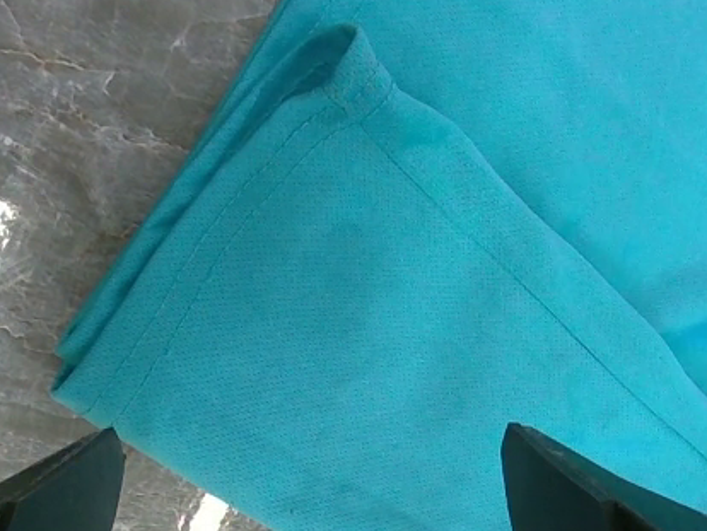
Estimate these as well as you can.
aligned with the fabric at (537,188) within 3 centimeters? Format: JSON -> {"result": false}
In the direction the gripper is pointing, how far off is the fabric at (537,188)? [centimeters] Format: JSON -> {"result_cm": 10.3}
